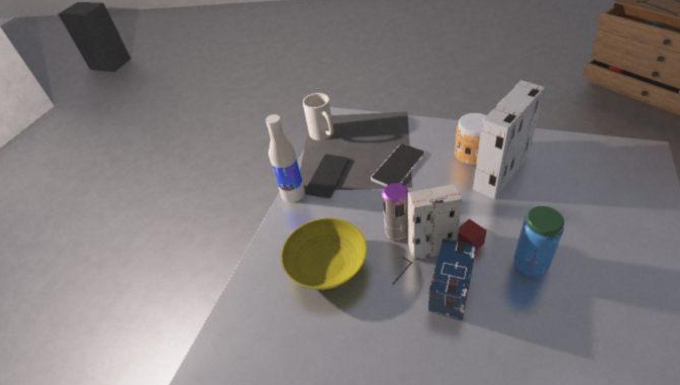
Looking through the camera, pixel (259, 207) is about 2238mm away.
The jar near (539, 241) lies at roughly 788mm from the camera.
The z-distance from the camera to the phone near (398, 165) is 1125mm.
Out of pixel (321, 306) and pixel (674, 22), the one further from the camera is pixel (674, 22).
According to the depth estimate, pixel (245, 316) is 884mm from the camera.
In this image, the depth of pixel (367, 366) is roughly 786mm.
